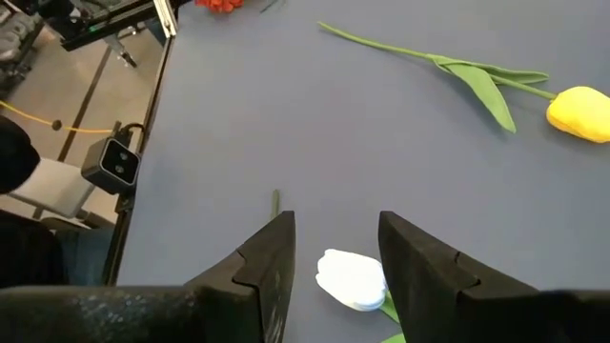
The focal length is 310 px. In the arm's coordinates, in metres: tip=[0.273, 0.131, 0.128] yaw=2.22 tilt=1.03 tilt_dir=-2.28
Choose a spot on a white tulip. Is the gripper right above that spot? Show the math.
White tulip: at (352, 280)
Where the gripper would land: (392, 308)
Error right in the picture: about -0.019 m
Error up in the picture: about 0.011 m
Picture right, in the arm's axes = (cos(yaw), sin(yaw)) = (cos(2.22), sin(2.22)) = (-0.605, 0.797)
Picture up, in the arm's axes = (-sin(yaw), cos(yaw)) = (-0.797, -0.605)
Move = error right * picture right + error up * picture up = -0.019 * (-0.605, 0.797) + 0.011 * (-0.797, -0.605) = (0.003, -0.022) m
Target = tip + move = (0.273, 0.131) + (0.003, -0.022) = (0.276, 0.109) m
Length of the move = sqrt(0.003^2 + (-0.022)^2) = 0.022 m
Lined up (within 0.02 m)? 0.022 >= 0.02, so no
